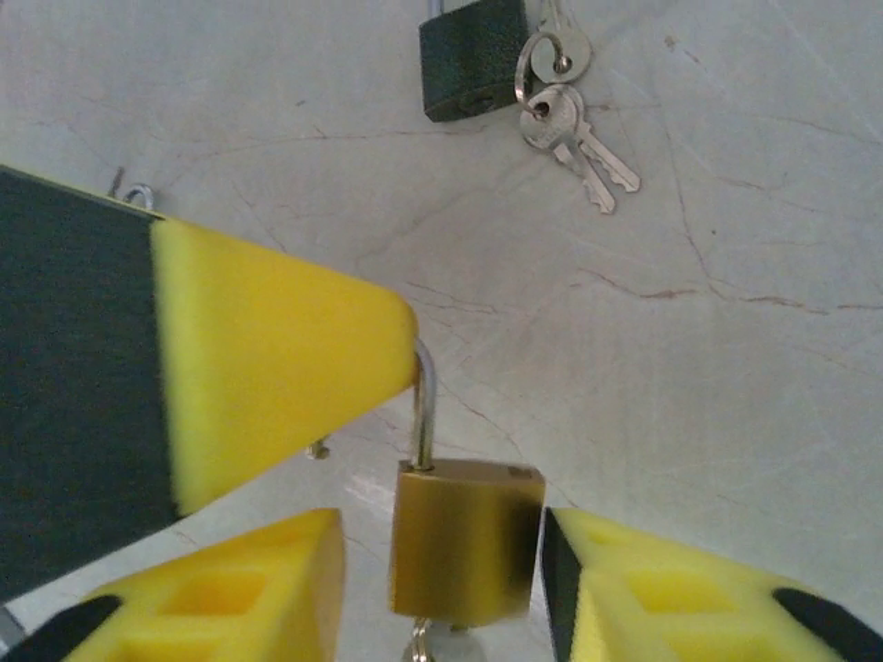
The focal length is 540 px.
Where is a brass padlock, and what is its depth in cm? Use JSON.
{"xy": [462, 538], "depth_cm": 8.7}
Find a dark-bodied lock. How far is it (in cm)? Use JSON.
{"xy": [473, 58], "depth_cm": 15.1}
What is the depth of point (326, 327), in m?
0.07
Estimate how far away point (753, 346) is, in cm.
12.7
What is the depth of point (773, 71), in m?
0.13
